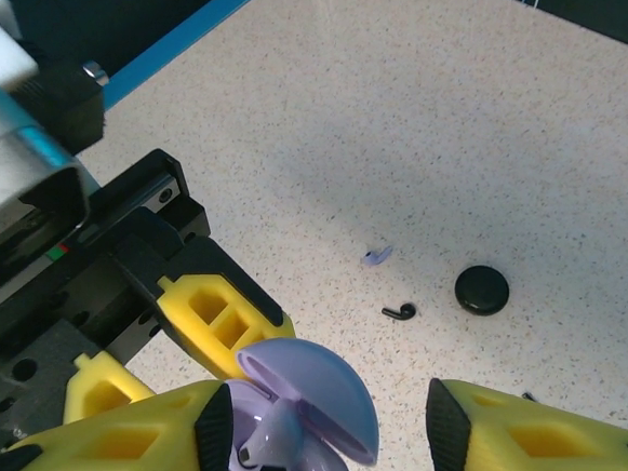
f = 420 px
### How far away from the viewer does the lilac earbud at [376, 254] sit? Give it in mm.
It's roughly 450 millimetres from the lens.

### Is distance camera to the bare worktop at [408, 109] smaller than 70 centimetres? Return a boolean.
true

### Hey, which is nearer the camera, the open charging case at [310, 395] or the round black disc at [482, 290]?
That's the open charging case.

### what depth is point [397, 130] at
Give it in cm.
Approximately 52 centimetres.

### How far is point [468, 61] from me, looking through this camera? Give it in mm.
I'd say 544 millimetres.

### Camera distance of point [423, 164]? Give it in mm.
Around 487 millimetres.

